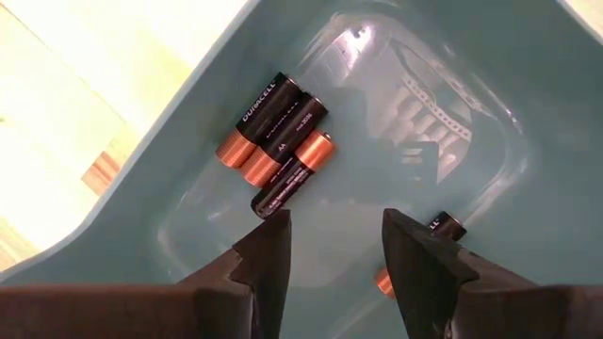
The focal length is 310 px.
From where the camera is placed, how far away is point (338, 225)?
15.6 centimetres

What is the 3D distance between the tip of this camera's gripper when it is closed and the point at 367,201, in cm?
4.8

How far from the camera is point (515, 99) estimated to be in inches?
5.38

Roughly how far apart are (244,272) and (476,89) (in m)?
0.131

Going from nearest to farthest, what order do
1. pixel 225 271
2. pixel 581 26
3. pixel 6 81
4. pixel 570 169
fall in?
pixel 225 271 → pixel 581 26 → pixel 570 169 → pixel 6 81

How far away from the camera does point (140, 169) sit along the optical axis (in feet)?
0.377

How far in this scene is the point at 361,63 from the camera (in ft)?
0.459

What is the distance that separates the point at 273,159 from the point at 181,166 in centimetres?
4.5

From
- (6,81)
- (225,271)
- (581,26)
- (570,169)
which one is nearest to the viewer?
(225,271)

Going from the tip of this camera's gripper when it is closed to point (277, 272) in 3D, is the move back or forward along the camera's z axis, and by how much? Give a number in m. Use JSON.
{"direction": "back", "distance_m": 0.024}

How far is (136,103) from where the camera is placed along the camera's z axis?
15.5 cm

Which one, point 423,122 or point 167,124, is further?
point 423,122

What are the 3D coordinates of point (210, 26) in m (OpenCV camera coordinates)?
(-0.045, -0.070, 0.145)

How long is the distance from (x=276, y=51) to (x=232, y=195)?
0.074 m

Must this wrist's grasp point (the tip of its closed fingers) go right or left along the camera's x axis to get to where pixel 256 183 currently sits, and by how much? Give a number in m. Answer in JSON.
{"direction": "left", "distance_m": 0.033}

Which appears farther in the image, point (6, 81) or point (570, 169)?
point (6, 81)

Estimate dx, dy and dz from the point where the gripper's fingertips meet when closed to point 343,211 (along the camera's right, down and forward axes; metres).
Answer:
(0.009, 0.001, 0.045)

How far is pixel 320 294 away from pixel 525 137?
0.413 ft

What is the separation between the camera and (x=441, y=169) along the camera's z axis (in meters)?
0.146

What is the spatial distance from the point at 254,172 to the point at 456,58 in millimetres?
105

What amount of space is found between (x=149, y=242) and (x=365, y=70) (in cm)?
14.3

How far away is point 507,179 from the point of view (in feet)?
0.471

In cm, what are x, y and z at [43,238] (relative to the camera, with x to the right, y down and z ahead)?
(-15.3, 3.9, 17.7)

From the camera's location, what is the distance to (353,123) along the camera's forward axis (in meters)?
0.145

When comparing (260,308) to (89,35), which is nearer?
(260,308)

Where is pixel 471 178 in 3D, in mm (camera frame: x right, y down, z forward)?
(80, 3, 145)

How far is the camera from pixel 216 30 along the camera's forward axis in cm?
14.5
